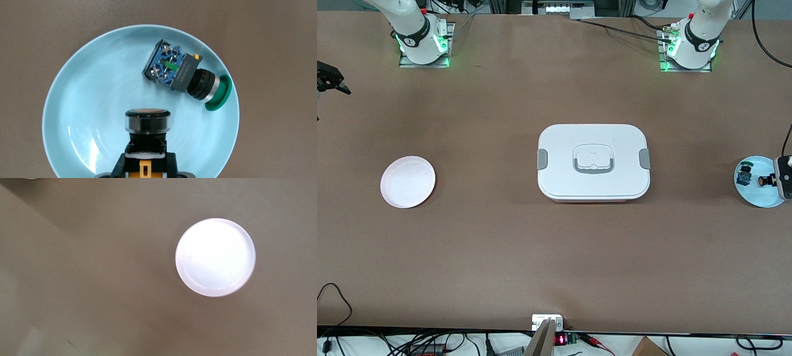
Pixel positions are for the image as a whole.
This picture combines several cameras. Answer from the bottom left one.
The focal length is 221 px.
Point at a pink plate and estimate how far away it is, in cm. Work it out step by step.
Location: (215, 258)
Endpoints: (175, 258), (255, 258)
Size in pixels = 255 - 175 = 80 px
Actual size ≈ 18.8 cm
Depth = focal length * actual size / size in pixels = 221 * 18.8 / 80 = 51.9 cm
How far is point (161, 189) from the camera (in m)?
0.518
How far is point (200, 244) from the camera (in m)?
0.531
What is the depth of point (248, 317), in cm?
56.4
